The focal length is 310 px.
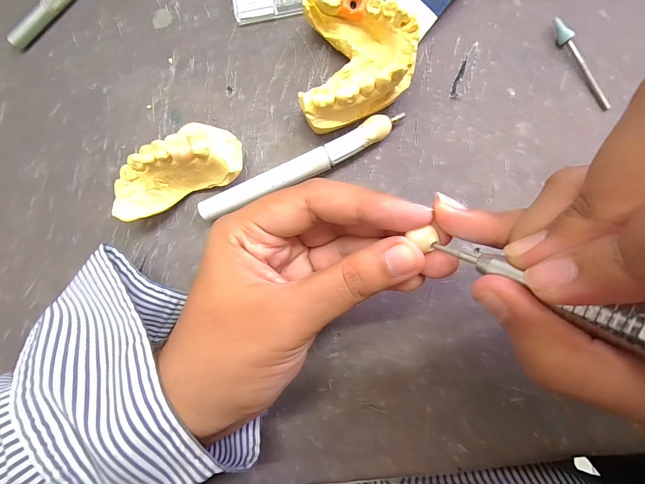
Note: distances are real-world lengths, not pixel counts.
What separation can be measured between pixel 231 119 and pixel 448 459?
21.8 centimetres

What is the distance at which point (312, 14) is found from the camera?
0.463 ft

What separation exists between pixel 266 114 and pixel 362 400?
0.16 m

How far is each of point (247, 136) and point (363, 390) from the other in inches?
6.02

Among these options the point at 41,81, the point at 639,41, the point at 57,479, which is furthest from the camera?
the point at 41,81

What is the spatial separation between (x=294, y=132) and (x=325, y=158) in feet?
0.09

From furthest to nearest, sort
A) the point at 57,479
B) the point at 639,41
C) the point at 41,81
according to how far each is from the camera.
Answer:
the point at 41,81 → the point at 639,41 → the point at 57,479

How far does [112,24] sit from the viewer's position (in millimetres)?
172

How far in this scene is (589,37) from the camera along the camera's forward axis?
0.15 metres

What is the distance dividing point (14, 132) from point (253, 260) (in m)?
0.18

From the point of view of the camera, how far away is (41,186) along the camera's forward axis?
0.18 meters

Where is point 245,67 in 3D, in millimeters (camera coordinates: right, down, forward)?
(-41, -94, 165)

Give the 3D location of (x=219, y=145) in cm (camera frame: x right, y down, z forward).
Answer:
(-4.9, -4.6, 14.7)

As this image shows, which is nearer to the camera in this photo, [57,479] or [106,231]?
[57,479]

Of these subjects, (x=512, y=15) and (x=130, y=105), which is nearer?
(x=512, y=15)

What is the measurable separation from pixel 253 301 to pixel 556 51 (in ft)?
0.60

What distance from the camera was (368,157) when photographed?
0.527ft

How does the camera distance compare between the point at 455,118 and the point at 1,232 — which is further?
the point at 1,232

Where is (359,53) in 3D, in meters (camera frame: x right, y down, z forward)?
(0.017, -0.089, 0.145)

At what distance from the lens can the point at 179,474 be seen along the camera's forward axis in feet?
0.40

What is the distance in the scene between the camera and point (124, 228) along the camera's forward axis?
0.583ft

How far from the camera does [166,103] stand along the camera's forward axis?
0.17 metres

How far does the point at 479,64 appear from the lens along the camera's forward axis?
152 mm
